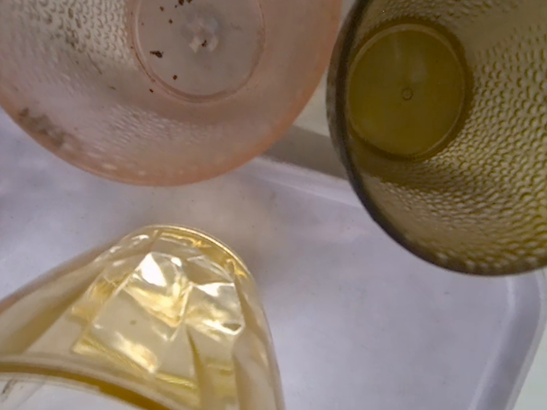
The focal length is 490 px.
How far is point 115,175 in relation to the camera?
102 millimetres

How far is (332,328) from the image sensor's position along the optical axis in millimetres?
190

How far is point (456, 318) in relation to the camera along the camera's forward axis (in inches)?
7.47

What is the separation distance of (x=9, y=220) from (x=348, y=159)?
13.6 cm

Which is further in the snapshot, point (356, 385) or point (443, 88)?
point (356, 385)

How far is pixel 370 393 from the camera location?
0.643 feet

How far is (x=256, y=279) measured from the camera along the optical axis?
0.186 metres

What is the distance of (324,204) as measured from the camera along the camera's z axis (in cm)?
18.0

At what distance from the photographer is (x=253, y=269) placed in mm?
185

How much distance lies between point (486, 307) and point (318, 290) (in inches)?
2.64

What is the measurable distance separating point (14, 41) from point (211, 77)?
0.238 feet

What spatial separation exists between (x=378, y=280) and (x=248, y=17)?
0.101 m

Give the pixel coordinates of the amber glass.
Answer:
[86,395]

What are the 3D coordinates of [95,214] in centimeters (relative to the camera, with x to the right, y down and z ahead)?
(-6.4, 0.4, 17.9)

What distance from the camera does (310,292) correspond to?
0.187 metres

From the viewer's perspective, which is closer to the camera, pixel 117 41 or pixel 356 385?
pixel 117 41

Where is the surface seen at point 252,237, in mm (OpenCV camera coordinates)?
(-7, 11, 182)

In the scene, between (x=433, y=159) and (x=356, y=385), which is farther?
(x=356, y=385)
